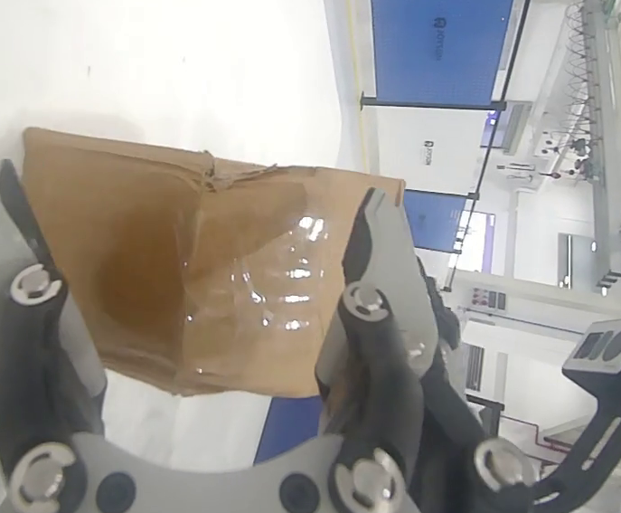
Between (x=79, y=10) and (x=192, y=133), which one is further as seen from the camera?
(x=192, y=133)

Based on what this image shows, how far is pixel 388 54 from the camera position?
12.031 ft

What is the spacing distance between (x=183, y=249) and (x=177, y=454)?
271mm

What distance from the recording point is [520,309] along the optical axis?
7.077m

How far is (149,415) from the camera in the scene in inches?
10.89

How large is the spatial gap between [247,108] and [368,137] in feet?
14.932

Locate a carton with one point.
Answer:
[239, 297]

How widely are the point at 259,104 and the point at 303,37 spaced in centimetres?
12.7

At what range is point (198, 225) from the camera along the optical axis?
0.113m

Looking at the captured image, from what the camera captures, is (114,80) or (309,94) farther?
(309,94)

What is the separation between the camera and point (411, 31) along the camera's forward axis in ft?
11.173

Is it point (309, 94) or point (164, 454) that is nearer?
point (164, 454)

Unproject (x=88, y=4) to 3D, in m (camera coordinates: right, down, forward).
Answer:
(-0.090, -0.104, 0.154)

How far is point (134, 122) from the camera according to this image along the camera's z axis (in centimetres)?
20.1

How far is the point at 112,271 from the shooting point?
117 mm

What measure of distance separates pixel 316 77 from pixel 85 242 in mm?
450

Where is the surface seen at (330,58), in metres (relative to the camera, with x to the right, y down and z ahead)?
(0.029, -0.253, 0.546)

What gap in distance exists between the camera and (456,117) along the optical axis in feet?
13.717
